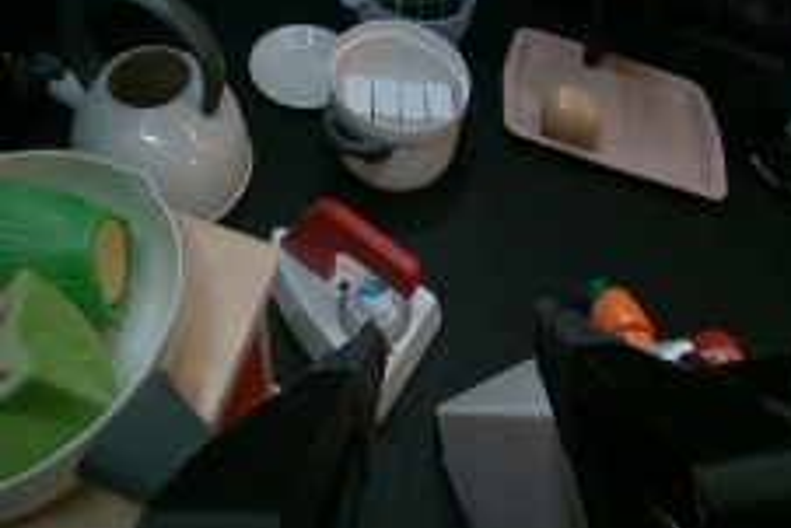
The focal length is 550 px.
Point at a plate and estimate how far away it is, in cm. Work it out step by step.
Pixel: (659, 124)
Endpoints: (504, 77), (718, 144)
Span in the image = √((718 − 504)² + (144 − 77)²) = 224 px
Real span ≈ 21.6 cm
Depth = focal length × real span ÷ span in the image = 550 × 21.6 ÷ 224 = 53.0 cm
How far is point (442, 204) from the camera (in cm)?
44.4
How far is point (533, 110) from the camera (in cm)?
52.4
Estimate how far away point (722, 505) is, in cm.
7.2
